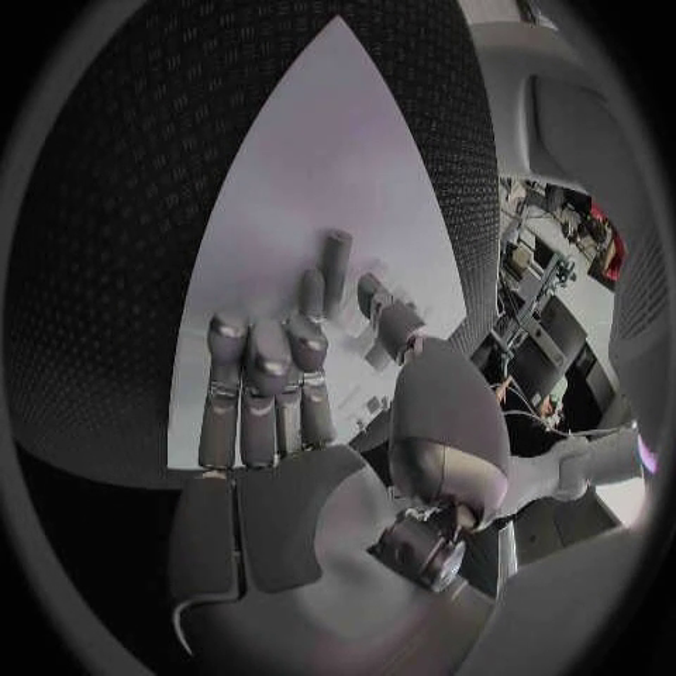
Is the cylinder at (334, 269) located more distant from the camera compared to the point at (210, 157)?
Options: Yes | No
Yes
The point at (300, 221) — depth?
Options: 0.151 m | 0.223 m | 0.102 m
0.102 m
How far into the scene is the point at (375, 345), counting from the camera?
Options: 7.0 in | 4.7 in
7.0 in
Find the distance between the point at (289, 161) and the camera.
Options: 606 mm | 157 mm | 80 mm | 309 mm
80 mm
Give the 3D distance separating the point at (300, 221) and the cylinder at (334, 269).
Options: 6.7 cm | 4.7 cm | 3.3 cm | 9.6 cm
3.3 cm
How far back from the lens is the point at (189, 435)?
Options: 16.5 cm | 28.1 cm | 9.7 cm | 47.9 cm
16.5 cm
